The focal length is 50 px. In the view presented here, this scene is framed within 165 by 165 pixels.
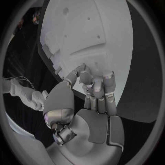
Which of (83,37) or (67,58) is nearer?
(83,37)

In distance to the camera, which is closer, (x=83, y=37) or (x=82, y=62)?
(x=83, y=37)

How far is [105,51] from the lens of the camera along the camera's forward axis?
7.8 cm

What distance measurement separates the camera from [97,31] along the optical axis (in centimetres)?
5.8

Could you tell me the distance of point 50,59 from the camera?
9.52 inches

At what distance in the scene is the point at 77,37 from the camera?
3.24 inches

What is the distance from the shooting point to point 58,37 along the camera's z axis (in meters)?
0.106

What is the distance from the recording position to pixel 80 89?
0.305 m

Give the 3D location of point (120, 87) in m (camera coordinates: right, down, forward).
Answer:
(0.112, 0.011, 0.115)

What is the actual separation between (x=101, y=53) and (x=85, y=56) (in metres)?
0.039

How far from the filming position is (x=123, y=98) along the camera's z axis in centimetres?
13.8

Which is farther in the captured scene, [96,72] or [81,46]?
[96,72]

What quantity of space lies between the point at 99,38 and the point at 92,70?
2.65 inches

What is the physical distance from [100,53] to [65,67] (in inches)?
6.42

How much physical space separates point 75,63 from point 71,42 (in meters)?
0.054

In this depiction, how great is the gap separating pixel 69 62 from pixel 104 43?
128 mm

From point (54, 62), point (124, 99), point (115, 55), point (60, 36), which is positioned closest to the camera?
point (115, 55)

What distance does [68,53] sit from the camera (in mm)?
140

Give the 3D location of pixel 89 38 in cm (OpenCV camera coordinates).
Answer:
(1.1, -6.6, 7.3)

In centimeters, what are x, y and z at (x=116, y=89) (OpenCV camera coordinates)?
(10.9, 1.9, 13.1)

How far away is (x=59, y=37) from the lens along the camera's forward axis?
105 millimetres

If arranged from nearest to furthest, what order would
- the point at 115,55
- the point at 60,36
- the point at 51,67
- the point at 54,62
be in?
the point at 115,55, the point at 60,36, the point at 54,62, the point at 51,67

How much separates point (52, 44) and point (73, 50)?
0.109 meters
